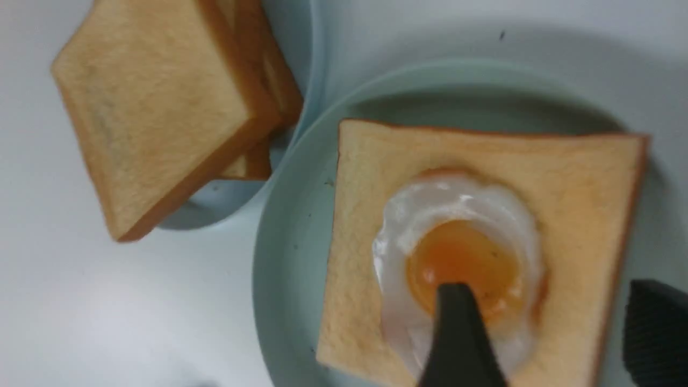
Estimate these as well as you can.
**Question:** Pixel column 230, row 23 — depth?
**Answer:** 23.0cm

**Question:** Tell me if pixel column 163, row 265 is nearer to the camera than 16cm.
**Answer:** nope

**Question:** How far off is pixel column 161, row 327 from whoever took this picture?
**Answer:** 31.9cm

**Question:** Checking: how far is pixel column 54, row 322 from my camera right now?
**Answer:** 37.8cm

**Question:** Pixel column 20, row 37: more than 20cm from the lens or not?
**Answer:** yep

